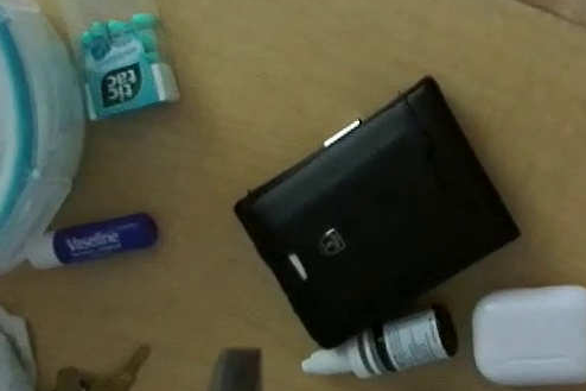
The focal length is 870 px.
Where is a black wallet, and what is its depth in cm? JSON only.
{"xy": [373, 222], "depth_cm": 39.2}
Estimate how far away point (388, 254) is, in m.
0.393
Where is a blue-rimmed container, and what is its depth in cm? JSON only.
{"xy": [45, 130], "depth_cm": 37.8}
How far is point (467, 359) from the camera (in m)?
0.421
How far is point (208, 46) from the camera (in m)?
0.425
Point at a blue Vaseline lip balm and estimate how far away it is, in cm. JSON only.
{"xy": [82, 243], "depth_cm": 44.3}
